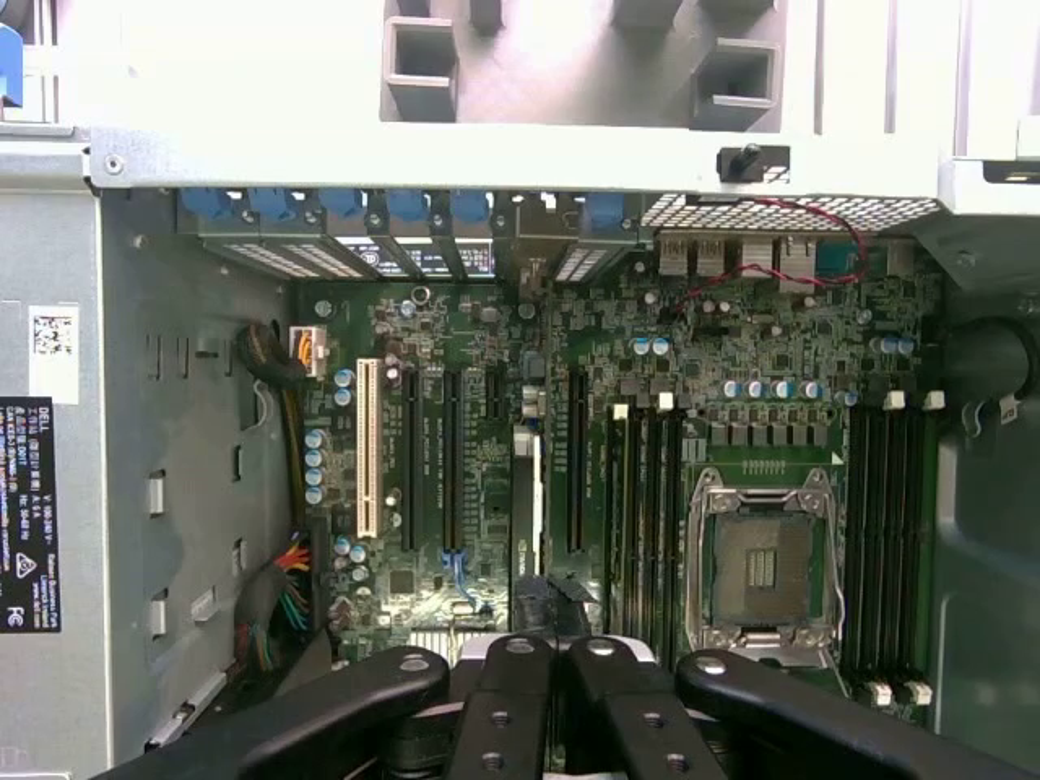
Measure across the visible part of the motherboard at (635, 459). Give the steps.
Actual span: about 31.0 cm
Opposite edges: (306, 455), (925, 464)
Span in pixels = sqrt((925 - 306)^2 + (464 - 455)^2) = 619 px
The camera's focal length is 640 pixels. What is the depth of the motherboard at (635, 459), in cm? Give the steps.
Depth = focal length * actual span / span in pixels = 640 * 31.0 / 619 = 32.1 cm
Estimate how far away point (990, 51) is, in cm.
33.8
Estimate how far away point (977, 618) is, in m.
0.301
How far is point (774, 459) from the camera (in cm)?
32.4
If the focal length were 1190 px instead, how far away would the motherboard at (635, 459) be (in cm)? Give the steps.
Depth = focal length * actual span / span in pixels = 1190 * 31.0 / 619 = 59.6 cm
